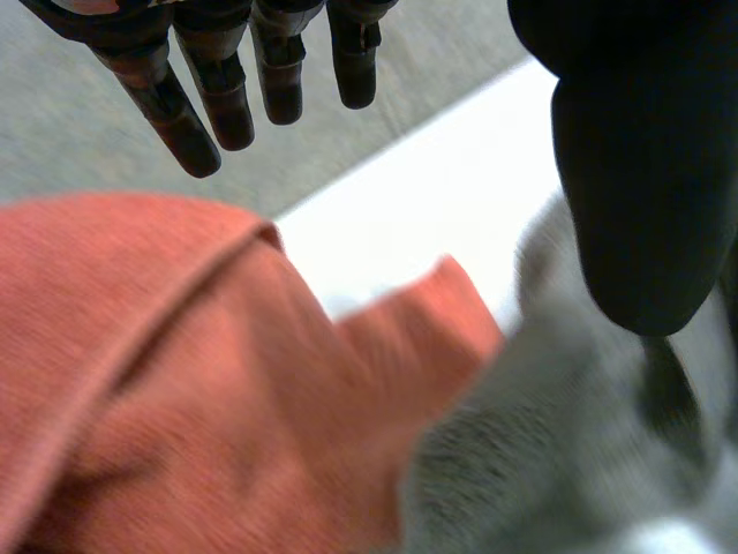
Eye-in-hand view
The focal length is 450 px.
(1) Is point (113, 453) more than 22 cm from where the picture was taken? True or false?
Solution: false
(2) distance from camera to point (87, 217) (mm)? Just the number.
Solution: 204
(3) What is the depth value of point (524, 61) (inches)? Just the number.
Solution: 24
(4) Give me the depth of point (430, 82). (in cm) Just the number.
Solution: 58
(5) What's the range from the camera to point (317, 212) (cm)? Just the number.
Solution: 54
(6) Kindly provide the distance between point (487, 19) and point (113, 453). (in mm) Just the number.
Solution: 623
